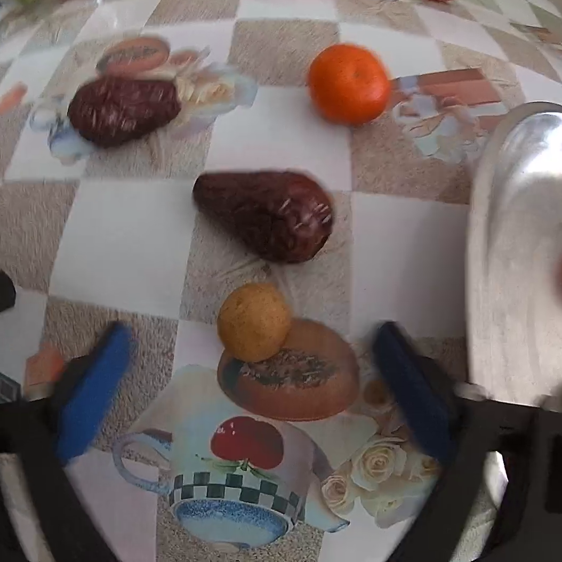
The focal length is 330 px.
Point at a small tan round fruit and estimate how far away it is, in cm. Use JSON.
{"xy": [255, 317], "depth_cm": 9.9}
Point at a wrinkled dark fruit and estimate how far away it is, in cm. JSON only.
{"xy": [282, 214], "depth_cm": 10.4}
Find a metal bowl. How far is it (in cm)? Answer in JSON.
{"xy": [516, 267], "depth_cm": 11.7}
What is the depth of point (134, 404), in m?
0.110
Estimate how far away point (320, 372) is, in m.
0.112
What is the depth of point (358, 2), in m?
0.185
